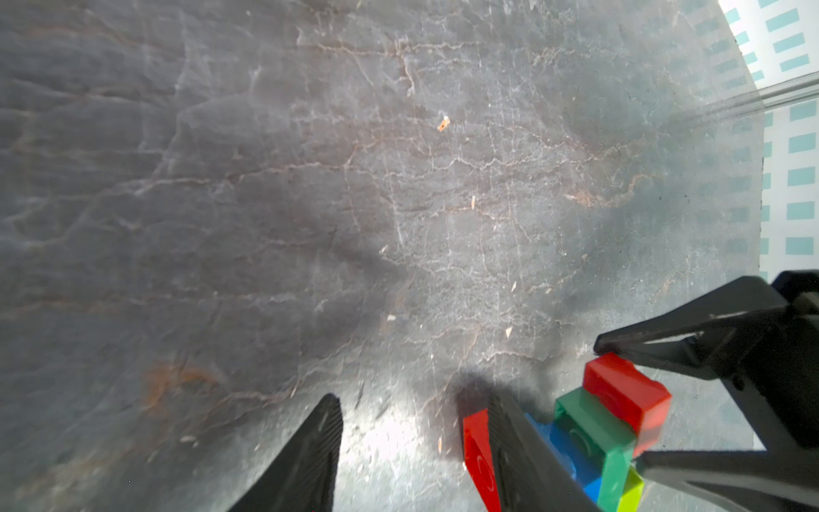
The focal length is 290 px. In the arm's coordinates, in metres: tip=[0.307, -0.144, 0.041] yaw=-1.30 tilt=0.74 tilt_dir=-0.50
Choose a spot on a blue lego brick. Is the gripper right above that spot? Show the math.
Blue lego brick: at (584, 472)
Where the gripper would land: (373, 379)
Gap right in the image ≈ 0.088 m
Gap up in the image ≈ -0.045 m
Image right, in the arm's axes = (cos(yaw), sin(yaw)) = (cos(-1.30), sin(-1.30)) = (0.267, -0.964)
Image up, in the arm's axes = (-sin(yaw), cos(yaw)) = (0.964, 0.267)
Move = gap right × image right + gap up × image up = 0.088 × (0.267, -0.964) + (-0.045) × (0.964, 0.267) = (-0.020, -0.097) m
Target = tip + move = (0.307, -0.144) + (-0.020, -0.097) = (0.287, -0.241) m
Length of the move = √((-0.020)² + (-0.097)²) = 0.099 m
Lined up (within 0.02 m)? 0.099 ≥ 0.02, so no
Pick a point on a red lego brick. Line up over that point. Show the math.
Red lego brick: at (635, 397)
Where the gripper would land: (373, 379)
Gap right in the image ≈ 0.116 m
Gap up in the image ≈ -0.016 m
Image right, in the arm's axes = (cos(yaw), sin(yaw)) = (cos(-1.30), sin(-1.30)) = (0.267, -0.964)
Image up, in the arm's axes = (-sin(yaw), cos(yaw)) = (0.964, 0.267)
Move = gap right × image right + gap up × image up = 0.116 × (0.267, -0.964) + (-0.016) × (0.964, 0.267) = (0.016, -0.116) m
Target = tip + move = (0.307, -0.144) + (0.016, -0.116) = (0.323, -0.260) m
Length of the move = √(0.016² + (-0.116)²) = 0.117 m
Lined up to begin with (within 0.02 m)? 0.117 ≥ 0.02, so no
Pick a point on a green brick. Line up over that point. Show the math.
Green brick: at (607, 431)
Where the gripper would land: (373, 379)
Gap right in the image ≈ 0.104 m
Gap up in the image ≈ -0.031 m
Image right, in the arm's axes = (cos(yaw), sin(yaw)) = (cos(-1.30), sin(-1.30)) = (0.267, -0.964)
Image up, in the arm's axes = (-sin(yaw), cos(yaw)) = (0.964, 0.267)
Move = gap right × image right + gap up × image up = 0.104 × (0.267, -0.964) + (-0.031) × (0.964, 0.267) = (-0.002, -0.109) m
Target = tip + move = (0.307, -0.144) + (-0.002, -0.109) = (0.305, -0.253) m
Length of the move = √((-0.002)² + (-0.109)²) = 0.109 m
Lined up to begin with (within 0.02 m)? 0.109 ≥ 0.02, so no
